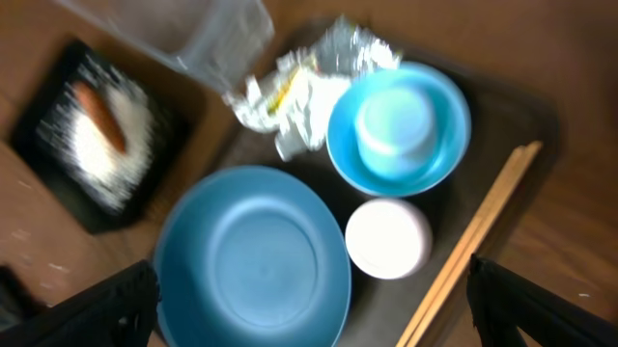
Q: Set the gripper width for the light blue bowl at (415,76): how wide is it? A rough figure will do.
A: Just about 5 inches.
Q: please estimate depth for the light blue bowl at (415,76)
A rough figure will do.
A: It's about 11 inches away.
